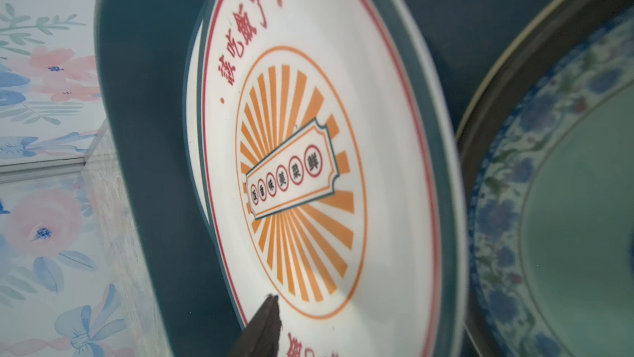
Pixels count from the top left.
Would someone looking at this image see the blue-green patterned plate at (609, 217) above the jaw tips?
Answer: Yes
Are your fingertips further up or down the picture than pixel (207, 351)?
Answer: Up
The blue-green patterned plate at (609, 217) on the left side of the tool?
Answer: No
